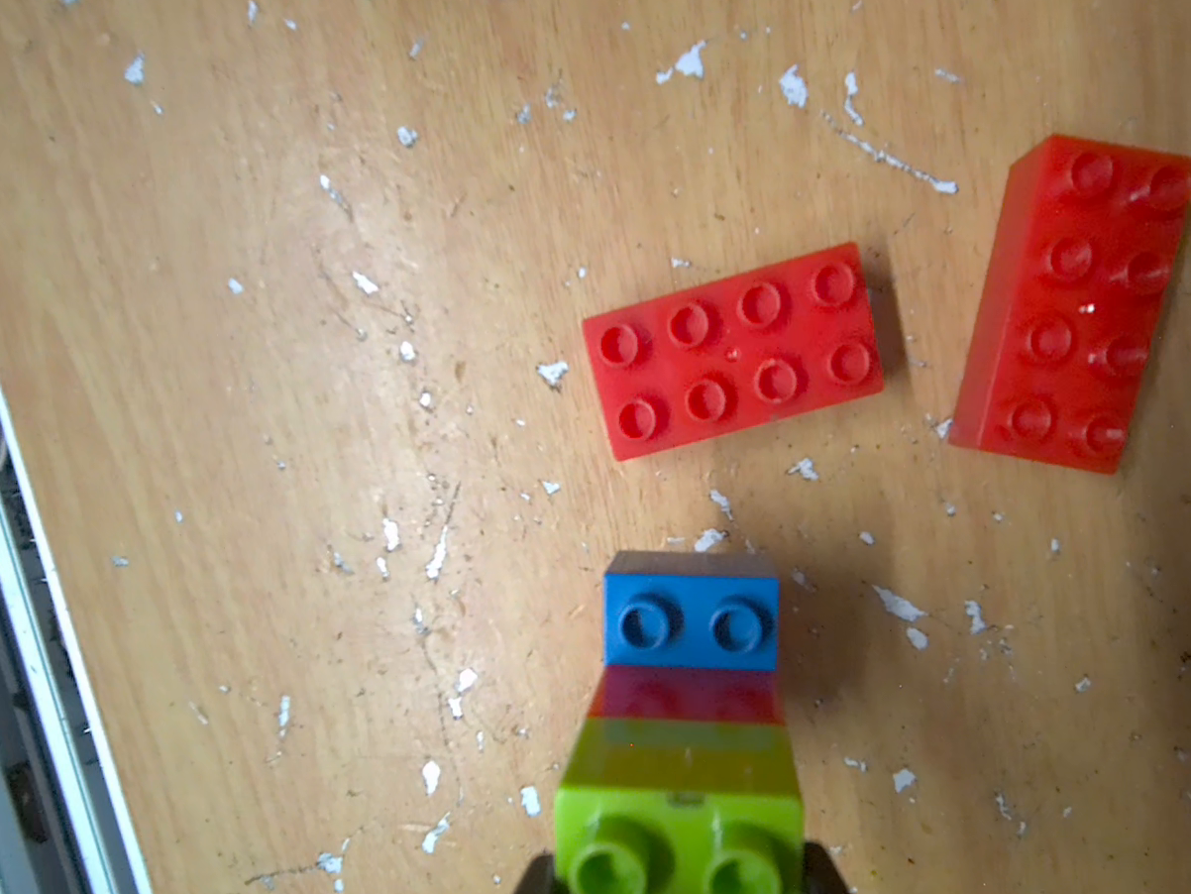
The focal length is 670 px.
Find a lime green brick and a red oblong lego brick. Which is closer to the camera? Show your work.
Lime green brick: pixel (680, 799), depth: about 8.0 cm
Red oblong lego brick: pixel (753, 349), depth: about 14.8 cm
Compare the depths: 8.0 < 14.8
Closer: lime green brick
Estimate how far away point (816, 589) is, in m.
0.174
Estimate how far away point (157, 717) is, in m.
0.196
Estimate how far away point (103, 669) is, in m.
0.195
